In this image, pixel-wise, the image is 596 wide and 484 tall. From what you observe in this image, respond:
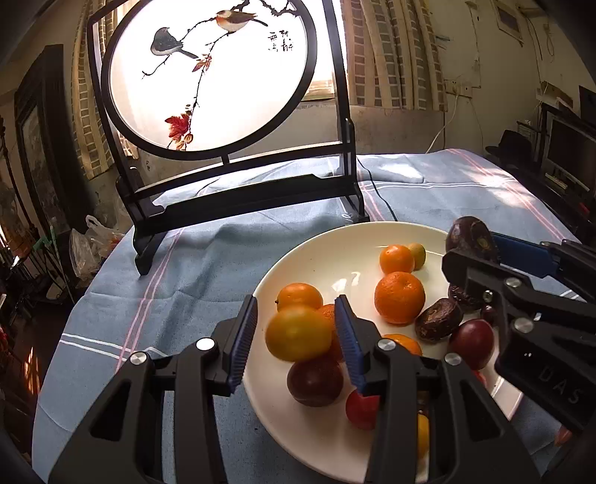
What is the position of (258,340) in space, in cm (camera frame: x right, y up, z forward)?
(-2.9, -7.6, 16.9)

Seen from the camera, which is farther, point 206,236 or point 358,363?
point 206,236

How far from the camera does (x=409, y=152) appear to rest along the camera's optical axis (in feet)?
3.038

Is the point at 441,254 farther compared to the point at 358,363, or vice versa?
the point at 441,254

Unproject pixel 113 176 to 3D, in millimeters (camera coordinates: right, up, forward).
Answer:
(-1002, 380, 933)

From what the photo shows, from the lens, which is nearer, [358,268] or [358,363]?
[358,363]

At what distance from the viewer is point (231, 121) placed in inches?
10.25

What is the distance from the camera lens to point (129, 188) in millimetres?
285

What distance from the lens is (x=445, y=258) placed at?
10.2cm

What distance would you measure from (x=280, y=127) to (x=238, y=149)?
711mm

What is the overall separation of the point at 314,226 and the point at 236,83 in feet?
0.742

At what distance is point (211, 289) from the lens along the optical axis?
255mm

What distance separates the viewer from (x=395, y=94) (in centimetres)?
63.1

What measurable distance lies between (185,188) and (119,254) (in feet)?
0.791

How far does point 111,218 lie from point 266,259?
4.265 feet

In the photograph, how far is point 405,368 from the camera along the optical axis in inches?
2.44

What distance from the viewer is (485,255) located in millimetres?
95
